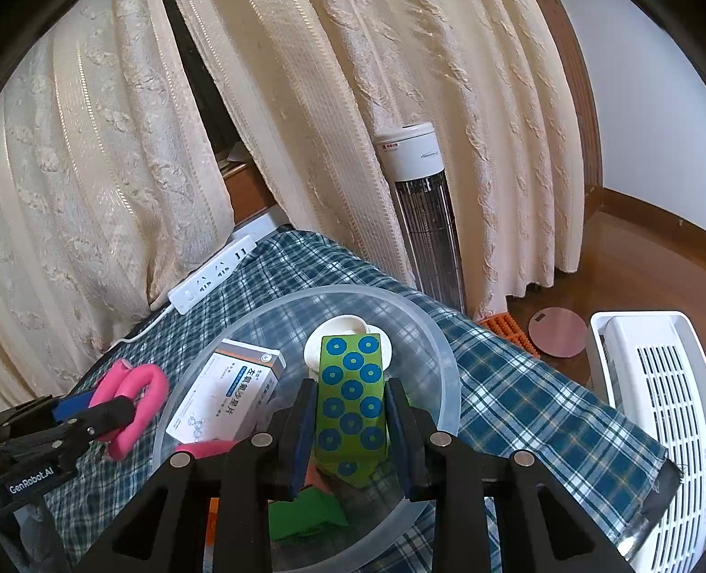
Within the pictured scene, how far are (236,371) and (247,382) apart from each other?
0.053ft

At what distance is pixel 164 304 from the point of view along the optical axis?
0.484 meters

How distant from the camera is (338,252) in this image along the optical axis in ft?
1.215

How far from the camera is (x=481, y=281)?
835mm

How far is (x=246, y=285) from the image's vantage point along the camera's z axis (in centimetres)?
40.0

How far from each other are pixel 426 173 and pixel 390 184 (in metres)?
0.073

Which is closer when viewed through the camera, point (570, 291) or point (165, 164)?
point (165, 164)

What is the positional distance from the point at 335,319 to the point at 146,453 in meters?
0.241

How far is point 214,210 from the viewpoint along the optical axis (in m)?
0.407

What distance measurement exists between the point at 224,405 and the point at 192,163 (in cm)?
37.5

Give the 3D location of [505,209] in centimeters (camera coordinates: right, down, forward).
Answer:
(50.4, -26.8, 81.2)

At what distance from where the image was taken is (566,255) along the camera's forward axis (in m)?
0.996

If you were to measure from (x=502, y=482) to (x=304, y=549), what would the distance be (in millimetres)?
117

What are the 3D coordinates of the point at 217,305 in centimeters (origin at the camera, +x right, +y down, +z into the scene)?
(-20.4, 2.5, 38.6)

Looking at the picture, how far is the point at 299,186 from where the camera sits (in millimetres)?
538

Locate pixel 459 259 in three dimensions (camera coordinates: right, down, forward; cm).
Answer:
(26.4, -7.0, 65.9)

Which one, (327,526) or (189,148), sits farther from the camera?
(189,148)

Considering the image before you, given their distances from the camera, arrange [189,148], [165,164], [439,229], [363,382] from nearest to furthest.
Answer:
[363,382], [165,164], [189,148], [439,229]

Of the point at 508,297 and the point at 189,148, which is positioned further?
the point at 508,297

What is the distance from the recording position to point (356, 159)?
43.7cm

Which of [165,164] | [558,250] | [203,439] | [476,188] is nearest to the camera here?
[203,439]

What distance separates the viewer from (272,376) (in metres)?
0.200

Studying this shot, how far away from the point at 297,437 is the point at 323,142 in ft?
1.546
